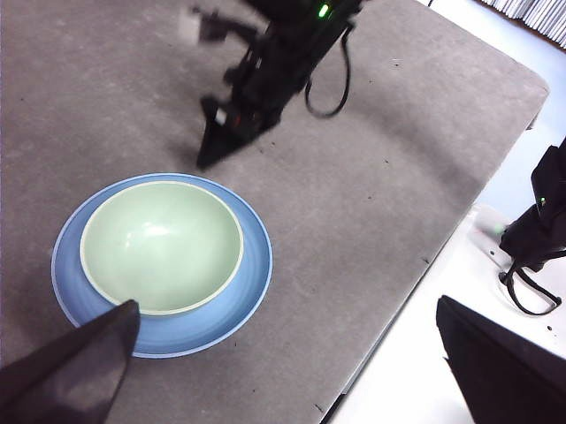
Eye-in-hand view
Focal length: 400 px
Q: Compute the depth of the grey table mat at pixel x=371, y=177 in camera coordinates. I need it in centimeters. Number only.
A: 54.4
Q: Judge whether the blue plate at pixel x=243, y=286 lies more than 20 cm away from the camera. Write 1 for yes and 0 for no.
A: 1
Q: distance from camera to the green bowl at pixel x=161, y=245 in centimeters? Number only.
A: 37.0
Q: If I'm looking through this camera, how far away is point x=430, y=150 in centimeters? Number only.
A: 60.8
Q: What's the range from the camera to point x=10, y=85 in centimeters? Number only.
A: 49.7
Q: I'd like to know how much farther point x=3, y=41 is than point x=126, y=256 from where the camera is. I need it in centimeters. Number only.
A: 18.5
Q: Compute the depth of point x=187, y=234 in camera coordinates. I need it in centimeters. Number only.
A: 37.4
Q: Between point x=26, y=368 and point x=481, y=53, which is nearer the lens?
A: point x=26, y=368
